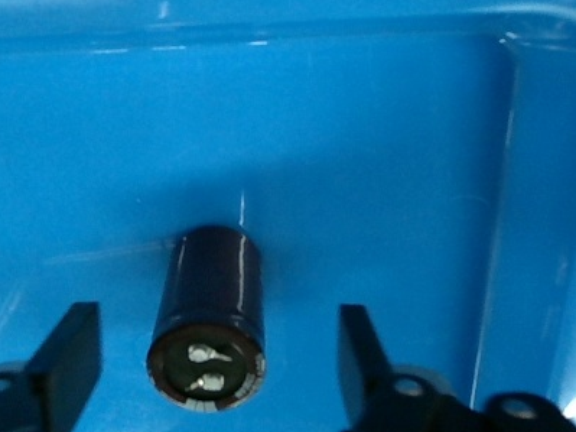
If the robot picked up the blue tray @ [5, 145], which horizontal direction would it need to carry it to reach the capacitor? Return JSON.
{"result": "right"}
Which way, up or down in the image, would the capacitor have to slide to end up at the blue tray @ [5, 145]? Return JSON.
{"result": "up"}
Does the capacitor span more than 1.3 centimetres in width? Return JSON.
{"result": true}
